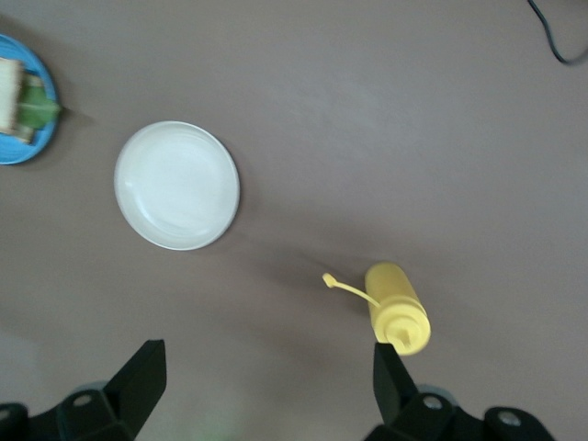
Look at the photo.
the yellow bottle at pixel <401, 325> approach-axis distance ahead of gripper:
0.217 m
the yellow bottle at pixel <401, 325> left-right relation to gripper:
Right
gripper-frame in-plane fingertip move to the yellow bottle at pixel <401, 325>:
Right: 0.128 m, then down: 0.080 m
